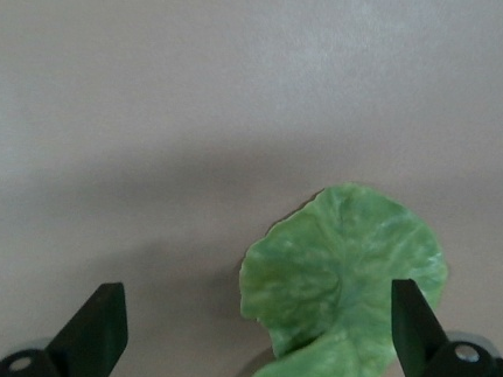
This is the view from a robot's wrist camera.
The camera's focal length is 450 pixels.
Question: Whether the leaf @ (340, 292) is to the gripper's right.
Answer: yes

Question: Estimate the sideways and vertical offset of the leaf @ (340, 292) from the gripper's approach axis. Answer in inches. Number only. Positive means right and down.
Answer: [1.6, 1.8]

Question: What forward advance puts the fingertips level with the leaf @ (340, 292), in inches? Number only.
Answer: 3.4

